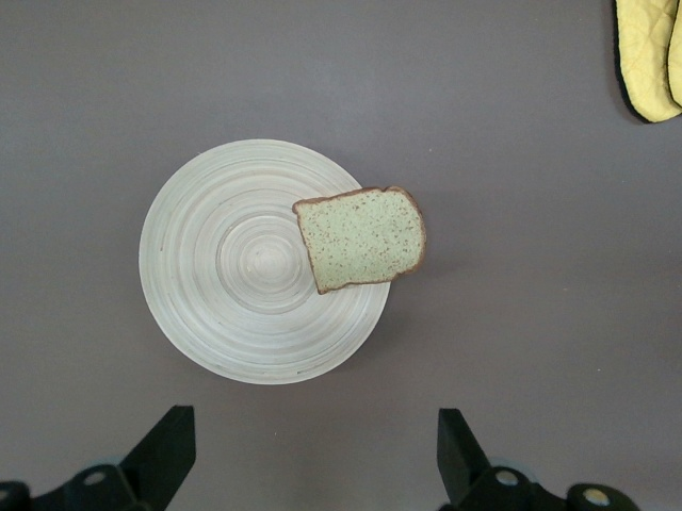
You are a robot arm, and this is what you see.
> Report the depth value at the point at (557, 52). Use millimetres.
It's about 489 millimetres away.
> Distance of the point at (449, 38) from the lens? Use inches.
That's 19.0 inches.
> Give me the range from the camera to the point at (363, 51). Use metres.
Roughly 0.484 metres from the viewpoint.
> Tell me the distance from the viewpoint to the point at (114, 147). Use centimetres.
49.7 centimetres, roughly.
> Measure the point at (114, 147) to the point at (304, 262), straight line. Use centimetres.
Roughly 26.9 centimetres in a straight line.
